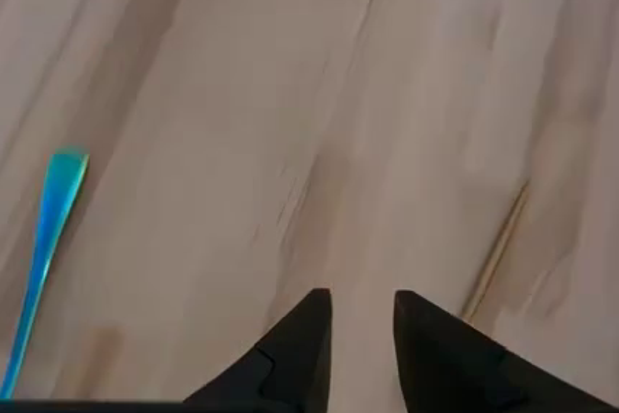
I need the distance between the fingertips and the blue spoon seen at (39, 266). Tell me briefly. Answer: 8.1 inches from the fingertips.
